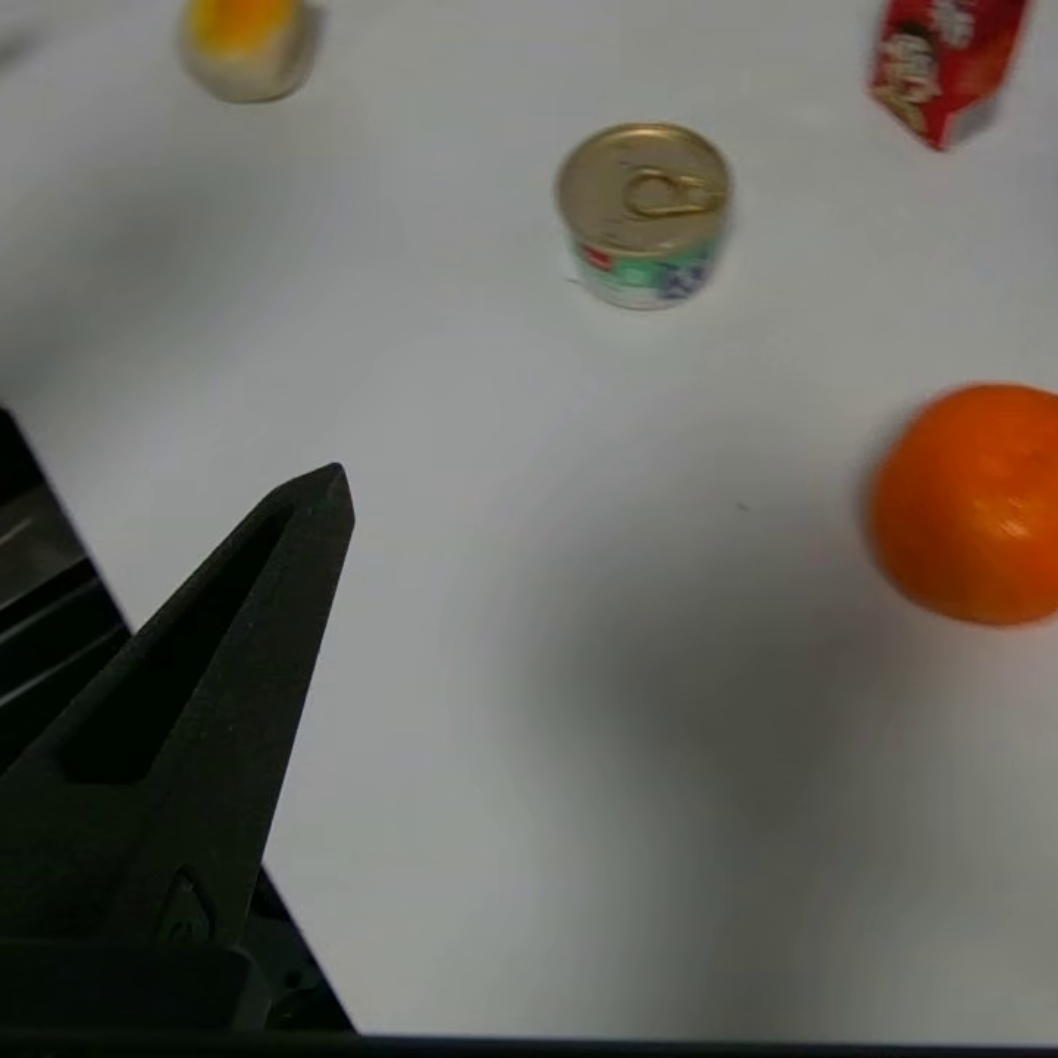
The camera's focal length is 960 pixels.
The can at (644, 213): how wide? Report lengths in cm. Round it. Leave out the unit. 6
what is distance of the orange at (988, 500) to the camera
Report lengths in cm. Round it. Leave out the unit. 26
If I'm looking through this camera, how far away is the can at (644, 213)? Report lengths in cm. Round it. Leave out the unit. 35
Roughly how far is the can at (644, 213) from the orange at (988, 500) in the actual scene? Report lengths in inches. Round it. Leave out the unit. 7
